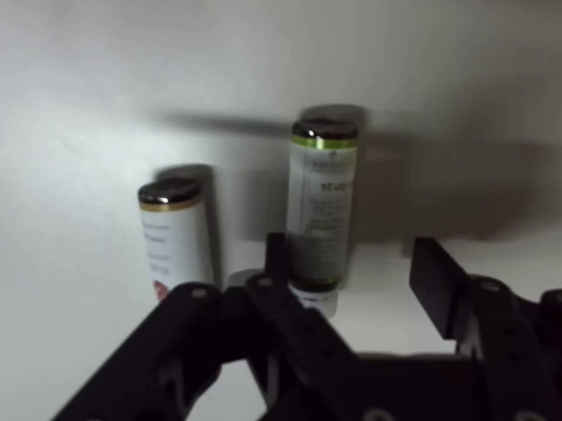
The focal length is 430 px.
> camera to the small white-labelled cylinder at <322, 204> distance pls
15 cm
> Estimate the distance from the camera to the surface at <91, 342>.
19 cm
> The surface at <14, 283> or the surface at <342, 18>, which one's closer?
the surface at <342, 18>
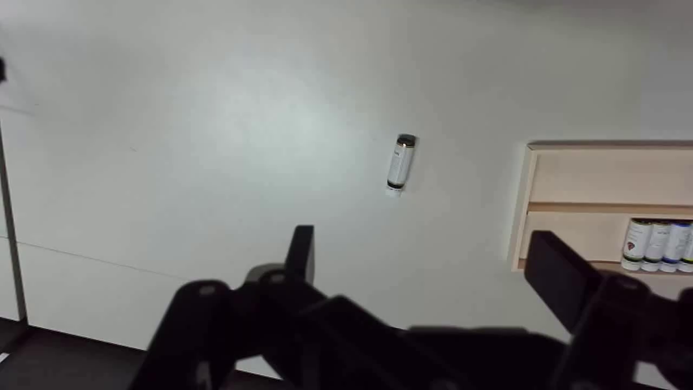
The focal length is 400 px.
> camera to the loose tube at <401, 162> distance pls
53 cm
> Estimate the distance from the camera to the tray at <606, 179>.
53 cm
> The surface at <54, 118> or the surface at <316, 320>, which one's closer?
the surface at <316, 320>
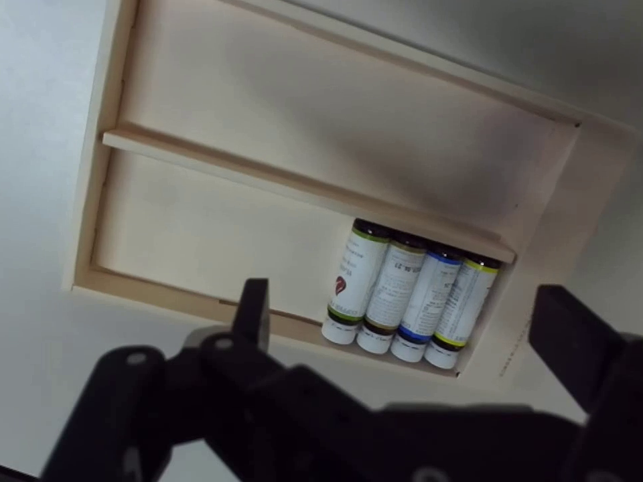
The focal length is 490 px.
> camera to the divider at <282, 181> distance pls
29 cm
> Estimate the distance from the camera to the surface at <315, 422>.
8 cm
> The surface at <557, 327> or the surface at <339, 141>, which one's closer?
the surface at <557, 327>
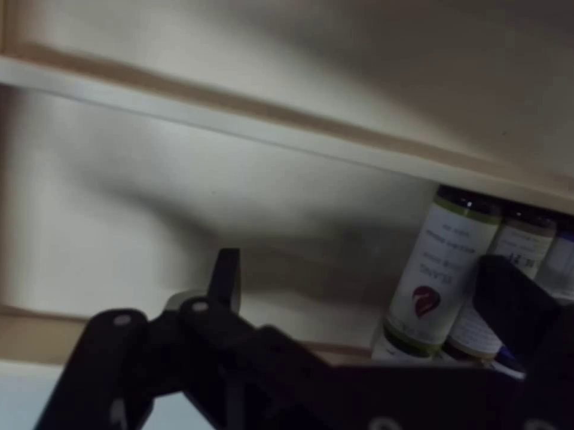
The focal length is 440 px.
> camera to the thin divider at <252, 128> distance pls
13 cm
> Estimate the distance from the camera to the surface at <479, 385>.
9 cm
